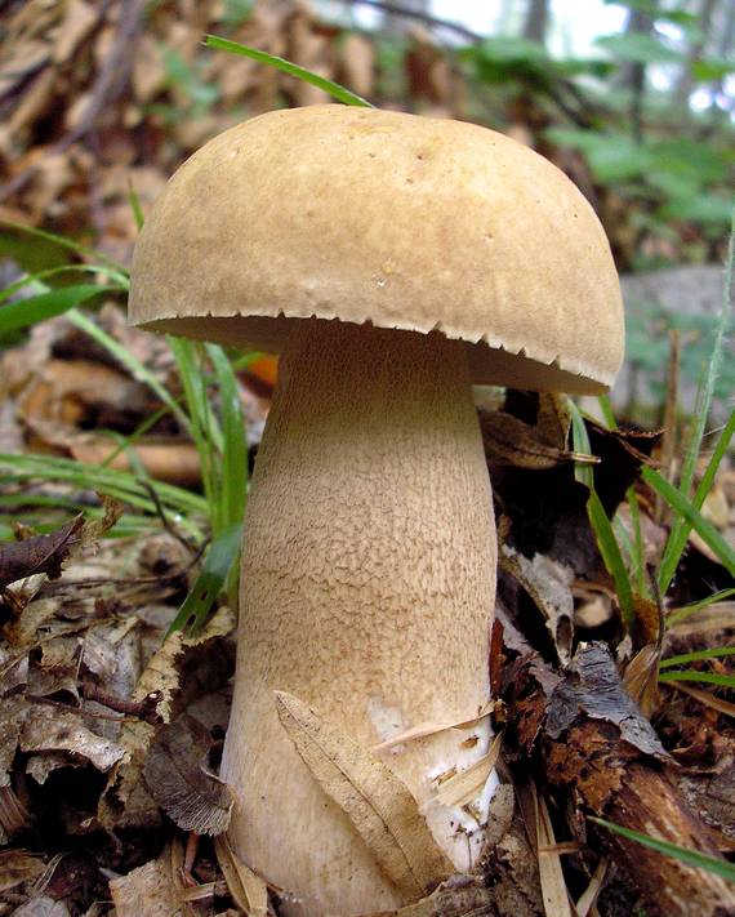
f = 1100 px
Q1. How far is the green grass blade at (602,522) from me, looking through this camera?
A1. 266 millimeters

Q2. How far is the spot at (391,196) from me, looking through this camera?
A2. 212 millimeters

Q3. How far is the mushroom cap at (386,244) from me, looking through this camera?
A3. 209 millimeters

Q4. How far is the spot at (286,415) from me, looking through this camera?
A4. 252 millimeters

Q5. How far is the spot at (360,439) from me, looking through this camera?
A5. 242 millimeters

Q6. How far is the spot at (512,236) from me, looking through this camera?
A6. 216 millimeters

